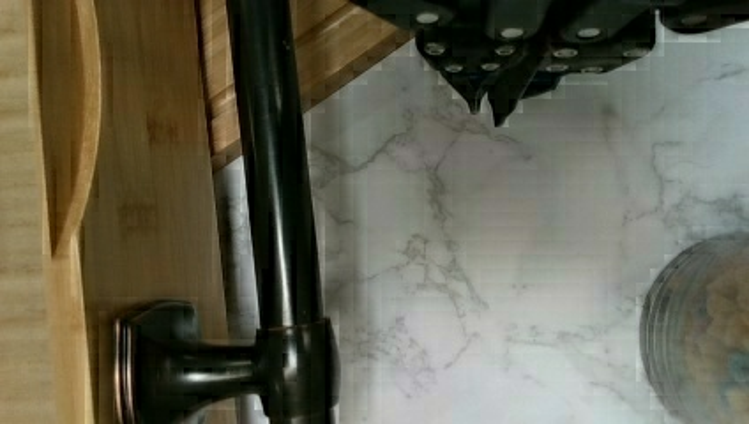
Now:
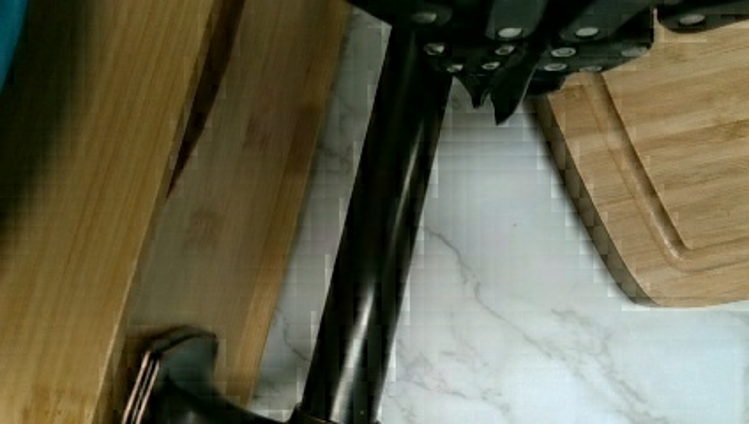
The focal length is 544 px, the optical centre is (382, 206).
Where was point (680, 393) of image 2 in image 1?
hidden
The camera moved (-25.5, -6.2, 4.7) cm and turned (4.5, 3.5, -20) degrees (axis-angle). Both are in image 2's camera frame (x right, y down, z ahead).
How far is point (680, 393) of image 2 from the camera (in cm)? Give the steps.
Same point in image 1: hidden, so can't triangulate
Depth ≈ 22.2 cm
